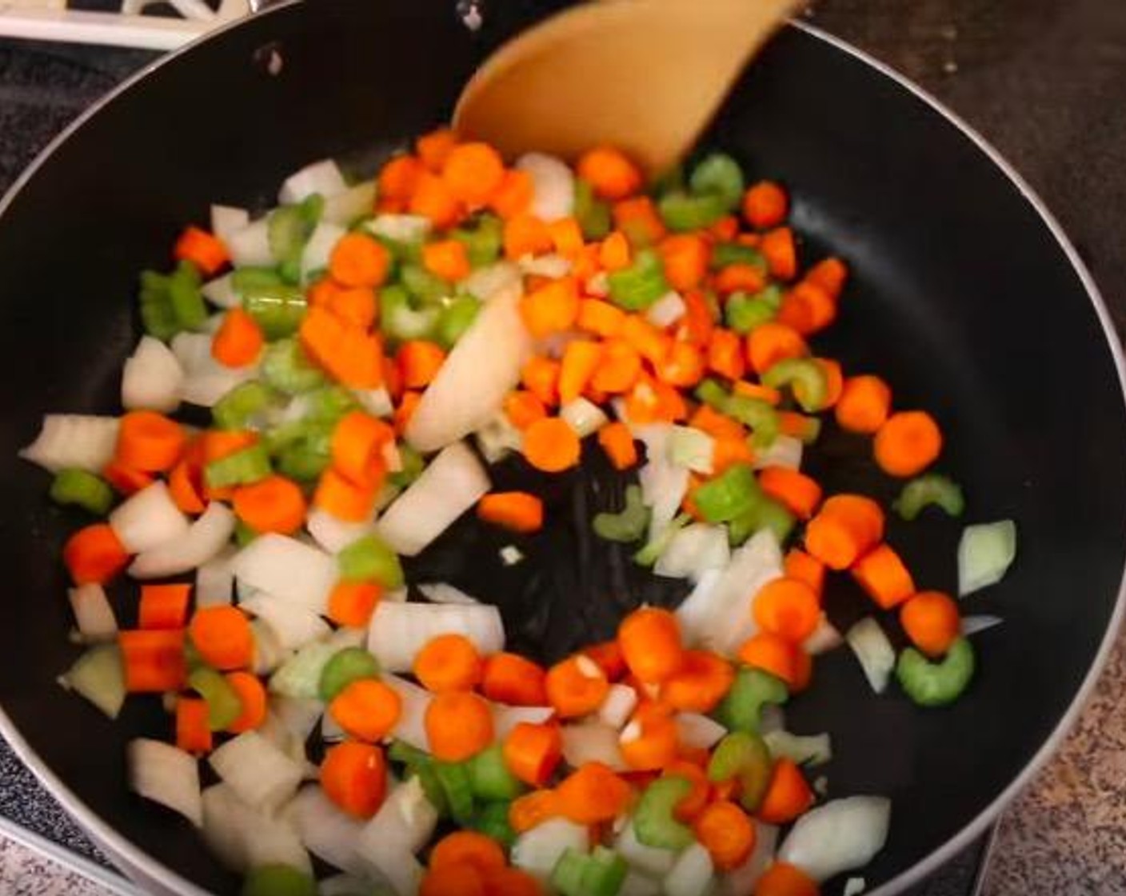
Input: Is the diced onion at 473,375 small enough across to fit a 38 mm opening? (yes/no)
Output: Yes
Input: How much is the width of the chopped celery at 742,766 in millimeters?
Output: 15 mm
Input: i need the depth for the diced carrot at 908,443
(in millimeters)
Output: 580 mm
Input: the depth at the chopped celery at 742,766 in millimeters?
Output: 524 mm
